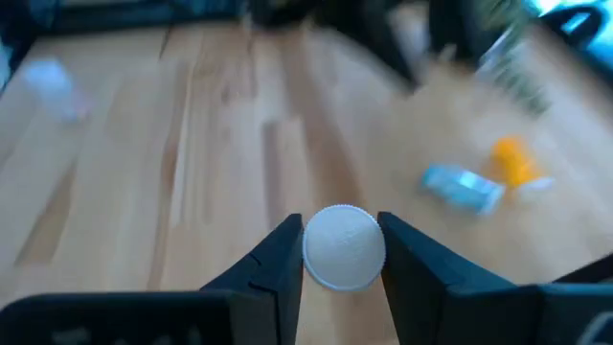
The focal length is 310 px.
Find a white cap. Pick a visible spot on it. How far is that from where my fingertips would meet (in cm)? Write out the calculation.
Where the fingertips would meet: at (342, 226), depth ≈ 10.9 cm
White cap: at (344, 247), depth ≈ 9.2 cm
Ahead = object depth - fingertip depth = 9.2 - 10.9 = -1.7 cm
Right of the fingertips ≈ -0.1 cm
Down from the fingertips ≈ 0.4 cm
Straight-line distance = sqrt(ahead^2 + right^2 + down^2) = sqrt((-1.7)^2 + (-0.1)^2 + 0.4^2) = 1.7 cm
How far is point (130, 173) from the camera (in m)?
0.306
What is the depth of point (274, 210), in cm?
28.0
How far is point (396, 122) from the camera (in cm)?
34.1
